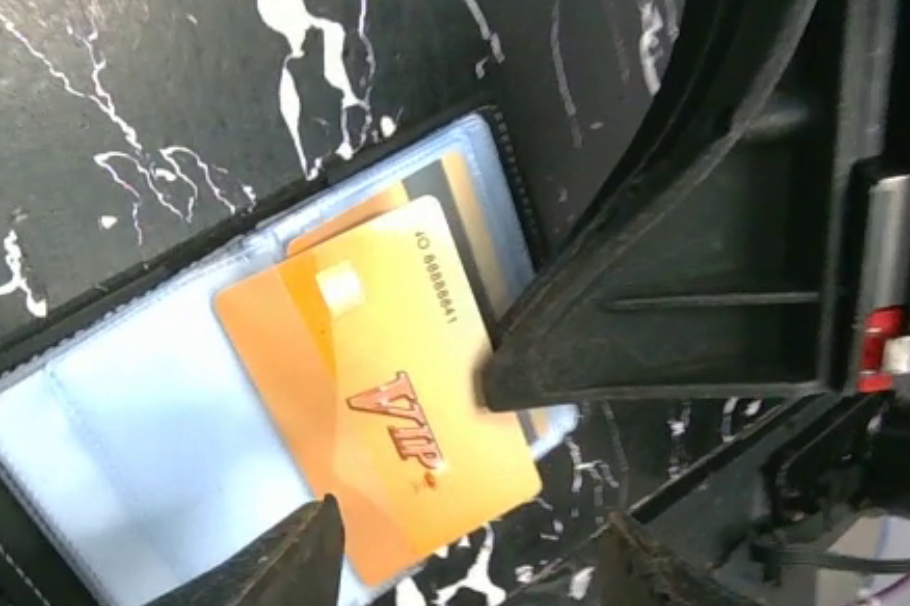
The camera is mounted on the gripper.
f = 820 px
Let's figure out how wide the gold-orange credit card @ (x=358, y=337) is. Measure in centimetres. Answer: About 5.5 centimetres, judging by the image.
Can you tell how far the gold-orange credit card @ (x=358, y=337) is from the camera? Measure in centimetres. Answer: Roughly 18.9 centimetres from the viewpoint.
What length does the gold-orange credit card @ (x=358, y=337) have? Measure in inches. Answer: 3.2 inches or so.
